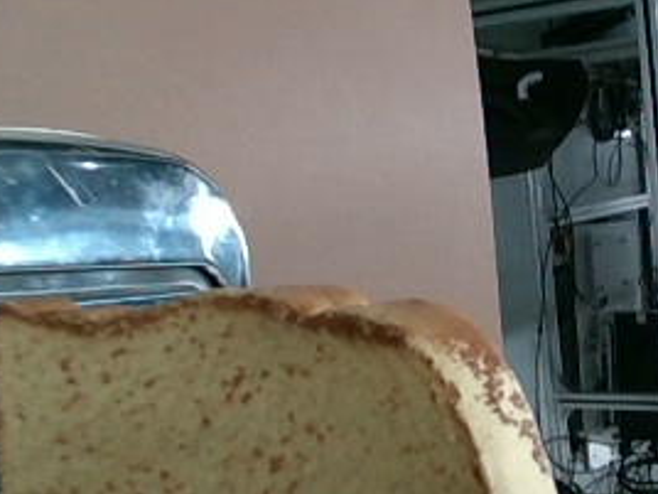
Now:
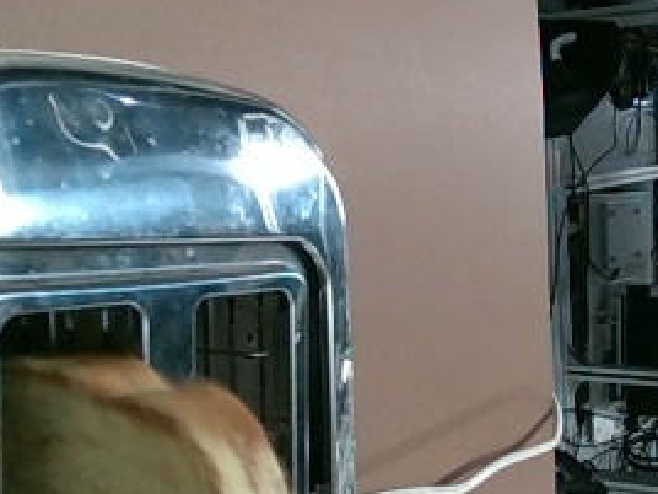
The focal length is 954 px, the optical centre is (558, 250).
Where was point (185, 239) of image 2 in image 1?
[102, 265]
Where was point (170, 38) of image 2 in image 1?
[123, 103]
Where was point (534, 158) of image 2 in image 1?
[477, 192]
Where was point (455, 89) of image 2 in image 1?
[396, 133]
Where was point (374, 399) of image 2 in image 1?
hidden
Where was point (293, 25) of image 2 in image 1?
[236, 85]
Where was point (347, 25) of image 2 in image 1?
[288, 82]
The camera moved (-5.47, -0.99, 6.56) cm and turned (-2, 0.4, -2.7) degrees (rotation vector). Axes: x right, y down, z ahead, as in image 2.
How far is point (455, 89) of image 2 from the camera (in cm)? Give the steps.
Same point in image 1: (396, 133)
Lens distortion: small
Corrected for the turn = (396, 133) rotated by (2, -0.4, 2.7) degrees = (395, 91)
Parallax in x = 395 − 455 = -60 px
Pixels from centre = 395 − 558 = -163 px
Depth = (focal length × move right − pixels from centre × move ahead) / parallax = (954 × (-5.47) − (-163) × 6.56) / (-60) = (-5218.38 − (-1069.28)) / (-60) = -4149.1 / (-60) = 69.2 cm
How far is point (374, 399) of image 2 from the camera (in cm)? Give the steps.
Same point in image 1: hidden, so can't triangulate
Estimated depth ≈ 60.3 cm
